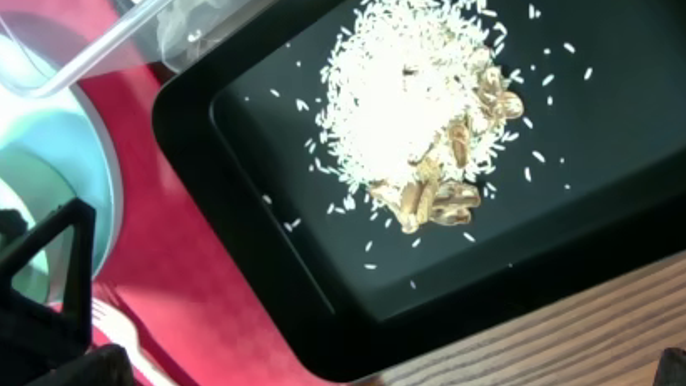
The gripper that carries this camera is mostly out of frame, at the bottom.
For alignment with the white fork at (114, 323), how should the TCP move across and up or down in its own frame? Left by 19.3 centimetres / down by 17.6 centimetres
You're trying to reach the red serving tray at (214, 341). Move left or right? Left
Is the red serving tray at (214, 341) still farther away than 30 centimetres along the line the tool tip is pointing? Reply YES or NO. NO
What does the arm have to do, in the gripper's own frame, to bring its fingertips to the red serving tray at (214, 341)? Left by 12.0 centimetres / down by 18.1 centimetres / forward by 21.0 centimetres
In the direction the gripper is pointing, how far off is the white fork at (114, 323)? 22.2 centimetres
